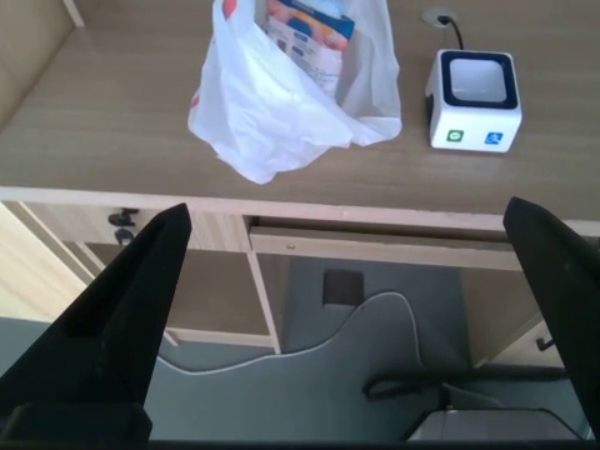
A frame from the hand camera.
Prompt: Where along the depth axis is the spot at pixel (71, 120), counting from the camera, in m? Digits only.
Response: 0.549

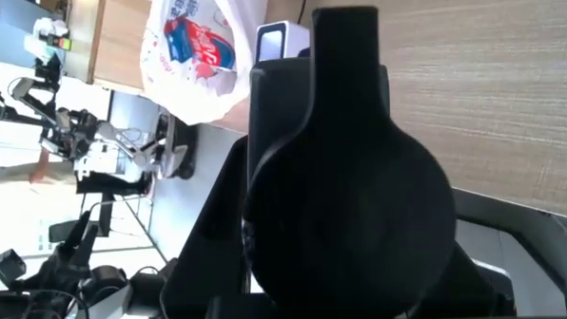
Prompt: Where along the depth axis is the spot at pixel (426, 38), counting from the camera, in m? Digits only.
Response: 0.402

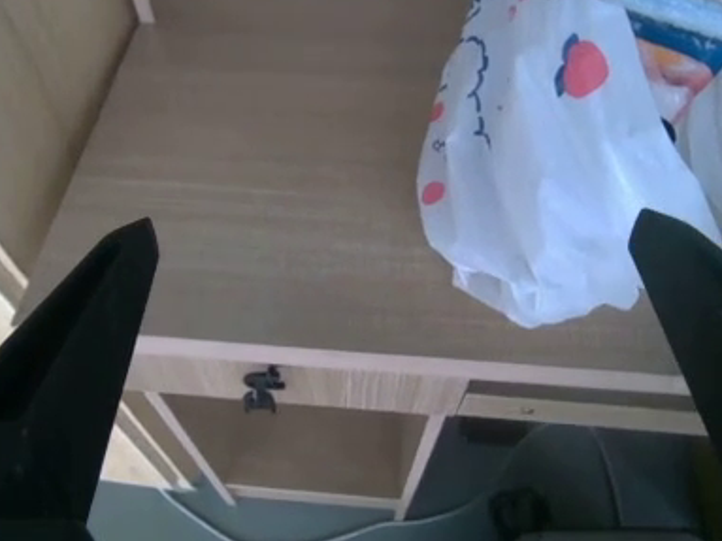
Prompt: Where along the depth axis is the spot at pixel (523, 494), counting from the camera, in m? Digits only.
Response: 1.052

